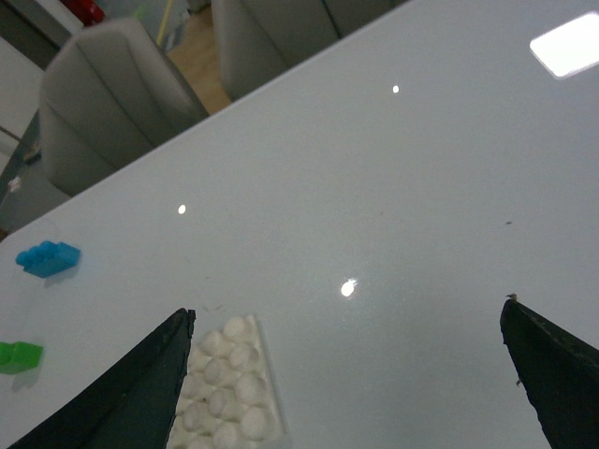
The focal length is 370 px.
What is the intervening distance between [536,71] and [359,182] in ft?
0.738

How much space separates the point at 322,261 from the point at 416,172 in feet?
0.470

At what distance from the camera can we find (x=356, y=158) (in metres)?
0.468

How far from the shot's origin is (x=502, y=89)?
1.358ft

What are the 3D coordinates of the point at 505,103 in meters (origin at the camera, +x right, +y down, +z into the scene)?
(0.224, -0.137, 0.402)

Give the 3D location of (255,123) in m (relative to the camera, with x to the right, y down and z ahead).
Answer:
(-0.074, -0.174, 0.618)

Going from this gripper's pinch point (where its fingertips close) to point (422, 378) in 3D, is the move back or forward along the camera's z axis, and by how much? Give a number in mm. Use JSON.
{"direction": "forward", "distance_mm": 206}

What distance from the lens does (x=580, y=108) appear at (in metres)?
0.358

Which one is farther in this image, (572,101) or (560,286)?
(572,101)

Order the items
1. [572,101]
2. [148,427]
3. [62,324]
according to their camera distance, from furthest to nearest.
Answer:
[62,324]
[572,101]
[148,427]

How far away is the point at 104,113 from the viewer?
33.71 inches

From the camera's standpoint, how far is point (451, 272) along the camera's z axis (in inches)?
13.35

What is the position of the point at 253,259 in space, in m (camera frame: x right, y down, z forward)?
(-0.058, 0.038, 0.464)

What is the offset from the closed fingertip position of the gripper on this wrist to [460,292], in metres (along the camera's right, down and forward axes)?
(0.133, 0.033, 0.227)

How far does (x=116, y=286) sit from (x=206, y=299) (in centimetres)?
19.8

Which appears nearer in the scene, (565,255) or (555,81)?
(565,255)

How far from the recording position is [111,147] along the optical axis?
90.4cm

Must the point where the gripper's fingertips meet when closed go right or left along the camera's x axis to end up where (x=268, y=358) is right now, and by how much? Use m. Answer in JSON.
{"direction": "left", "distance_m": 0.040}

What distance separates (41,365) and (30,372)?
24 mm

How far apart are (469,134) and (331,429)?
1.085 feet

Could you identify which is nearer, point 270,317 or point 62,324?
point 270,317

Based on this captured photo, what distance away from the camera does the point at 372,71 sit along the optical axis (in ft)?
1.763

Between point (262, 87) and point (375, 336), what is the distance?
494 millimetres

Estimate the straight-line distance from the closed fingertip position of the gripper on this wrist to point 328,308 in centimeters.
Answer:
28.6

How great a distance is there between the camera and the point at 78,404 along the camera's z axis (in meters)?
0.067

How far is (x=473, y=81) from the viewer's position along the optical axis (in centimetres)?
43.9

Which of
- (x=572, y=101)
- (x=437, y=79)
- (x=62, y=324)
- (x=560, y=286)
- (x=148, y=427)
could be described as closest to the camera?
(x=148, y=427)
